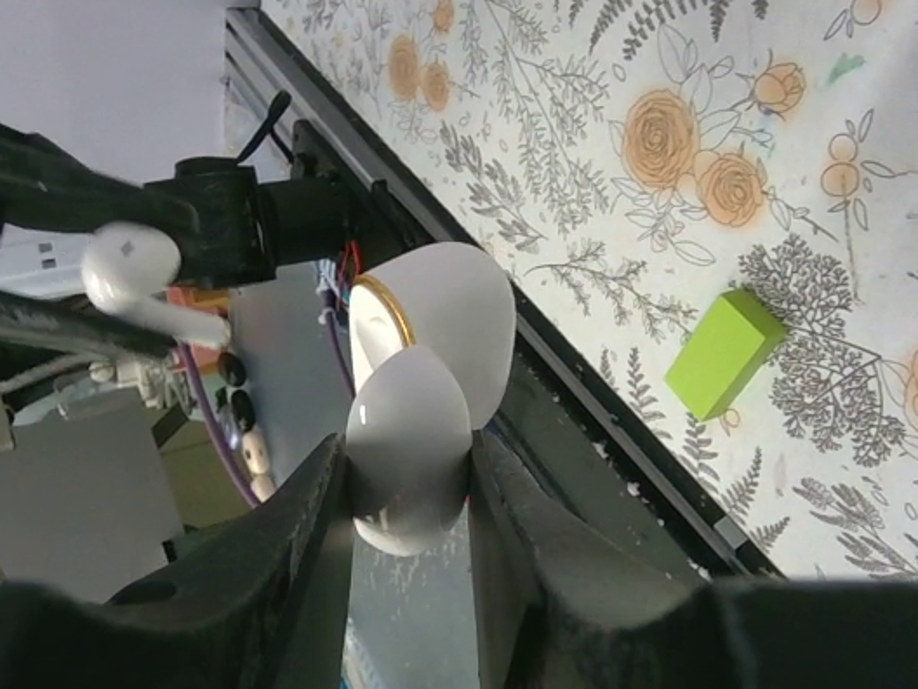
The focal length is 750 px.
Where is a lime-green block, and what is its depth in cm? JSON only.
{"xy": [738, 334], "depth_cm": 27.8}
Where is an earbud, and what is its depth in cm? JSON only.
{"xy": [129, 260], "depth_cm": 13.4}
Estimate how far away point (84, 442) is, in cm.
260.4
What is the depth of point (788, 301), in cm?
27.1
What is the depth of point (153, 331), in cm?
14.1
